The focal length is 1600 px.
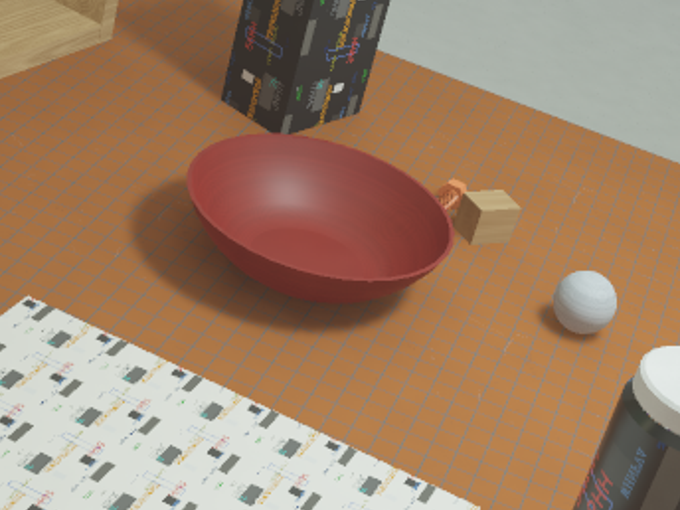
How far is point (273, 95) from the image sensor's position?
120.2cm

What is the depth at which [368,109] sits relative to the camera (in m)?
1.29

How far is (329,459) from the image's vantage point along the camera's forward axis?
2.941 feet

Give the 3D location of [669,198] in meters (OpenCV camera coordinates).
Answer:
(0.267, -0.046, 1.290)

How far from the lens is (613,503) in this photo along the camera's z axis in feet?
2.59

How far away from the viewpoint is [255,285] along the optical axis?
103.1 cm

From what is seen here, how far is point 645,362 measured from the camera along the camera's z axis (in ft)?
2.56

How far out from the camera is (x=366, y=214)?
110.8 centimetres

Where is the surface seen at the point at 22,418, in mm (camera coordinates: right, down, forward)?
(-170, 88, 864)

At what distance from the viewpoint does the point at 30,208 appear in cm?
104.3

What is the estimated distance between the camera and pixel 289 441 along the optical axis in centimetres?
90.2
